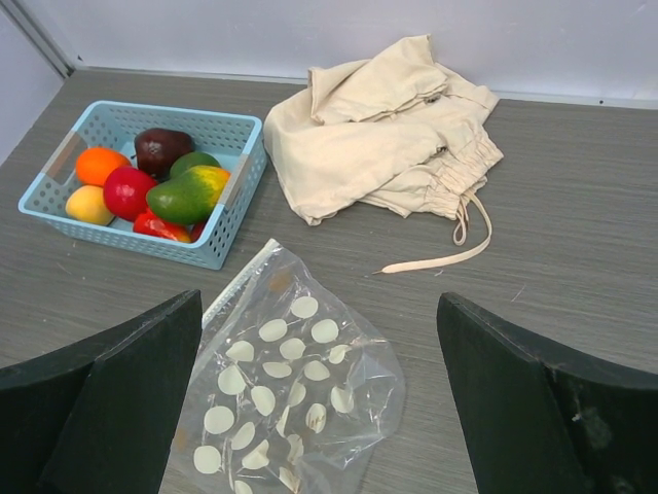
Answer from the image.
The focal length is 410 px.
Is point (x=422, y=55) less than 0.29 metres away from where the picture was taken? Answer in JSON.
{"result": false}
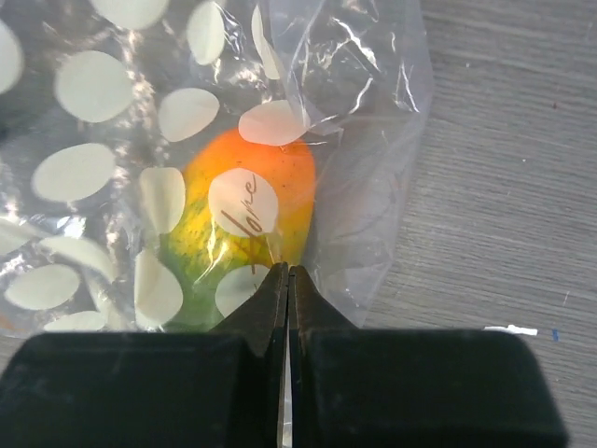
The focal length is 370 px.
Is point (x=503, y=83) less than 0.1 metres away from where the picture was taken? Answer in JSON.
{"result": false}
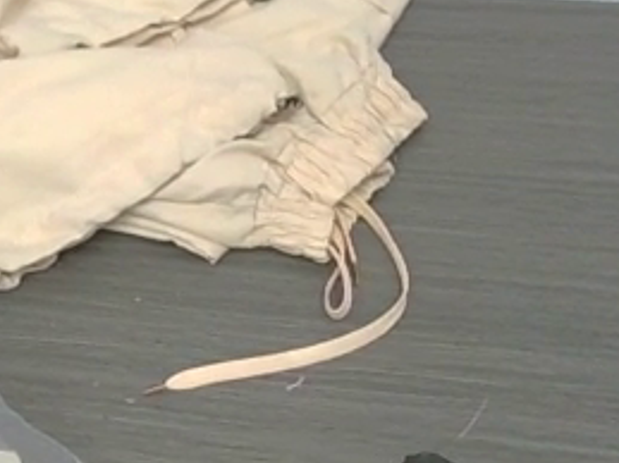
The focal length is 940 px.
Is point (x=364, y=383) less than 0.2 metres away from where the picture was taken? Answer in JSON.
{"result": false}
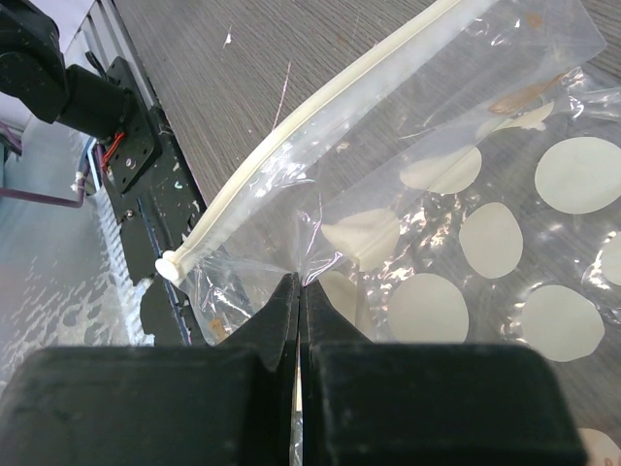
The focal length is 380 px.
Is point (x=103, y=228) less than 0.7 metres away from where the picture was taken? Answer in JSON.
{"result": true}
